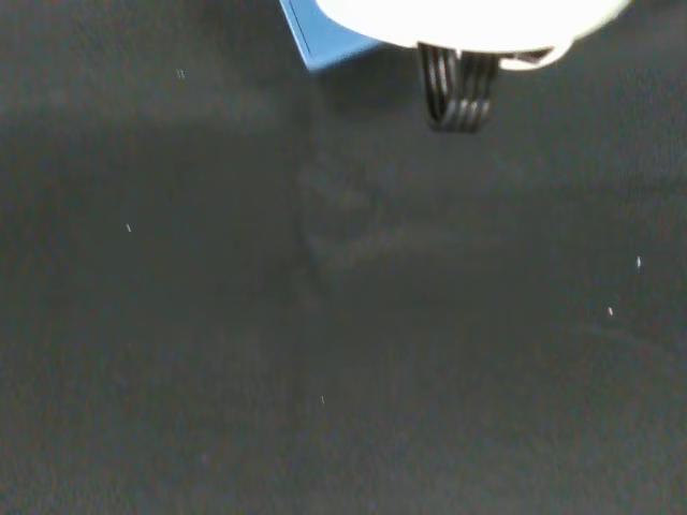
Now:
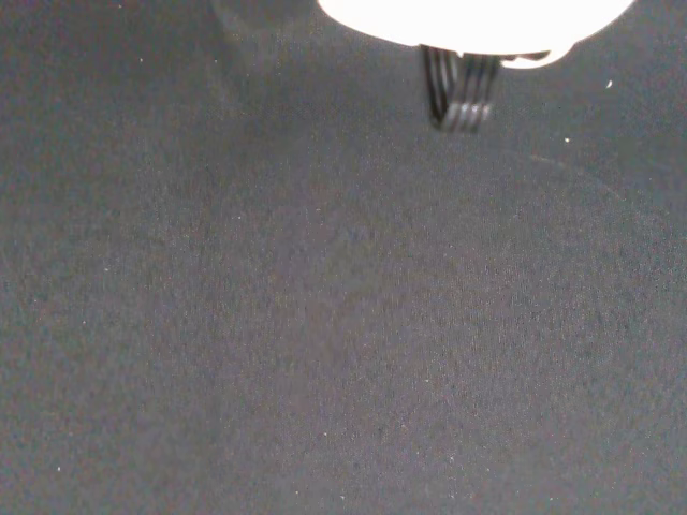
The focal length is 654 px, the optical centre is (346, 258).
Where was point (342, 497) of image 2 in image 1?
out of view
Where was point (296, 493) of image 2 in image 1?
out of view
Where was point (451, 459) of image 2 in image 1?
out of view
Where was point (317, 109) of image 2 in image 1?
[380, 308]
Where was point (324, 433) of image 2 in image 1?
out of view
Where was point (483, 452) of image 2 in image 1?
out of view
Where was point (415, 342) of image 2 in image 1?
out of view
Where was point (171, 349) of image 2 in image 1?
out of view
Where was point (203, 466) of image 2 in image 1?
out of view
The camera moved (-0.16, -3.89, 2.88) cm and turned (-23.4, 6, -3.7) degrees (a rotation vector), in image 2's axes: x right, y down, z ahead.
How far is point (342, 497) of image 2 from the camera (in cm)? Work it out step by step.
Match in image 1: out of view, so can't triangulate
Depth by eye ≈ 28.3 cm
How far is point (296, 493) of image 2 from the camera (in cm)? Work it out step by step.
Match in image 1: out of view, so can't triangulate
Depth by eye ≈ 28.4 cm
